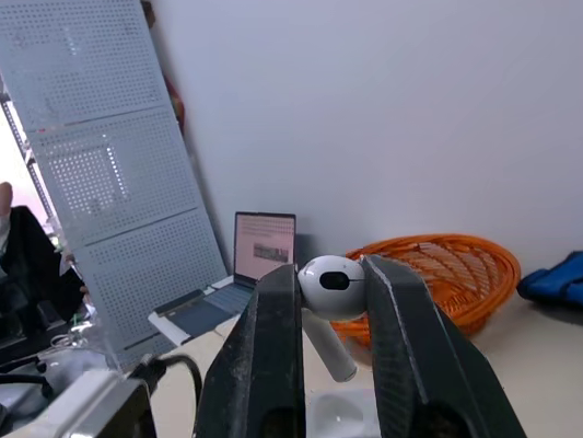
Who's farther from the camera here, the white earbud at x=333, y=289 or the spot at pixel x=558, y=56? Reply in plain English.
Comparing how far the white earbud at x=333, y=289 and the spot at pixel x=558, y=56 are from the camera, the farther is the spot at pixel x=558, y=56.

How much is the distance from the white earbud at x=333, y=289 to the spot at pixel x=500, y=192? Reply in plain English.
In the real scene, the white earbud at x=333, y=289 and the spot at pixel x=500, y=192 are separated by 62.7cm, point to point.

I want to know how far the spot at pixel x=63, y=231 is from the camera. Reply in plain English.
Seen from the camera, the spot at pixel x=63, y=231 lies at a depth of 137.7cm.

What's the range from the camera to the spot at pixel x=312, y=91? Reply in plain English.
The spot at pixel x=312, y=91 lies at roughly 91.8cm from the camera.

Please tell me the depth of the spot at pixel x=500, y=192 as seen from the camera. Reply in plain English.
The spot at pixel x=500, y=192 appears at a camera distance of 64.0cm.

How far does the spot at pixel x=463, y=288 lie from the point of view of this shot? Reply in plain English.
Relative to the camera, the spot at pixel x=463, y=288 sits at a depth of 62.5cm.

